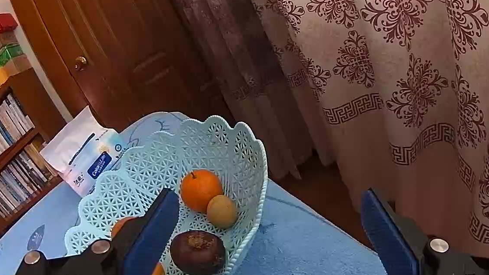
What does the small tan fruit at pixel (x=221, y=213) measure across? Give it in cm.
2.7 centimetres
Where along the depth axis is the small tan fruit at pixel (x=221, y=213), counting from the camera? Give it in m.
0.203 metres
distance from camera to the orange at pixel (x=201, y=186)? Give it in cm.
22.3 centimetres
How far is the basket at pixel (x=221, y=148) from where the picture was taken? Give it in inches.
10.2 inches
